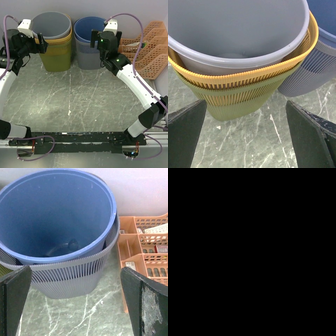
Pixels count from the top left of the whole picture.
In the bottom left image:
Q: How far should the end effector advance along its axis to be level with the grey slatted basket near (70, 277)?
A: 7.4 cm
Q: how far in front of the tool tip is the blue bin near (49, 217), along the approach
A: 28.2 cm
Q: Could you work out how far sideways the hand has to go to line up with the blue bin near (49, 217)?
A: left by 9.0 cm
